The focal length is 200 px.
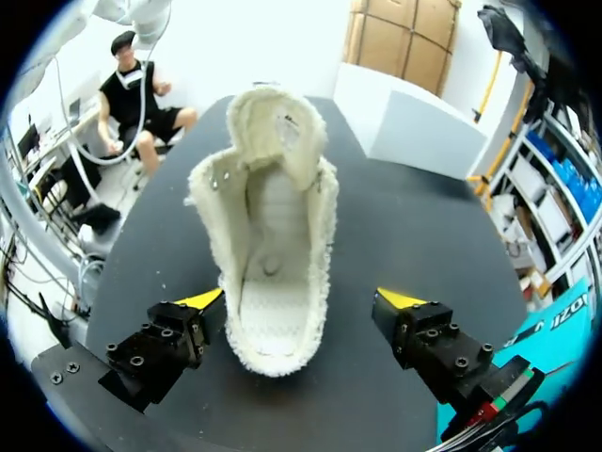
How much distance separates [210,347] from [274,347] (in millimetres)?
55

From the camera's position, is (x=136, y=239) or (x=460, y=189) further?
(x=460, y=189)

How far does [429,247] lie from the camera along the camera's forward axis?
0.221 m

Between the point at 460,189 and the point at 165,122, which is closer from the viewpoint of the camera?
the point at 460,189

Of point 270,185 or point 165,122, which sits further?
point 165,122

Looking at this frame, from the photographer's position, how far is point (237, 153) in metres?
0.150

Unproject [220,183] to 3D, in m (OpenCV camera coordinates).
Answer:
(-0.061, -0.030, 0.138)

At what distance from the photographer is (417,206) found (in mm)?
270

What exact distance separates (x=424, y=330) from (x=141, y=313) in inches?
8.66

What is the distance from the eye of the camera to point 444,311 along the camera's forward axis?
63 mm

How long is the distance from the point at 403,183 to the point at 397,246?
146mm

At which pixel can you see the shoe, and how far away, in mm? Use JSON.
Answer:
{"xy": [268, 235], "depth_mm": 202}

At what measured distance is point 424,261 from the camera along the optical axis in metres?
0.205

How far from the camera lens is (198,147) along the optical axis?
315 millimetres

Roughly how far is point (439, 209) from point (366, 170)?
0.469 feet

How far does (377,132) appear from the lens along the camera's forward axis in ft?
0.983

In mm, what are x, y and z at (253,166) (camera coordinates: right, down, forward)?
(-45, -53, 175)

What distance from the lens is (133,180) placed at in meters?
1.268
